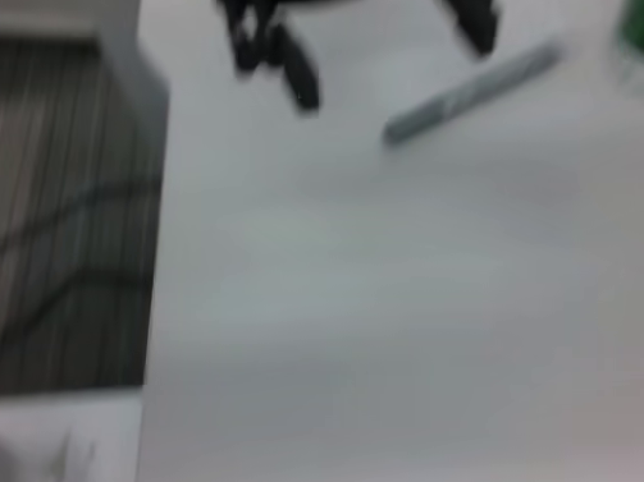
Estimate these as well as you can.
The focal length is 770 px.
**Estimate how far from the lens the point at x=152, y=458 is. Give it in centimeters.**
34.4 cm

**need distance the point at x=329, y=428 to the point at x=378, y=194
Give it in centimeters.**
13.0 cm

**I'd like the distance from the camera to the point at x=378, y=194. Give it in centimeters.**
41.0 cm

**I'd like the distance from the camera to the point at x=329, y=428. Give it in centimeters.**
34.3 cm

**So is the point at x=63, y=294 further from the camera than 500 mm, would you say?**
yes

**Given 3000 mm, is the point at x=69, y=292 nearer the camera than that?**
yes

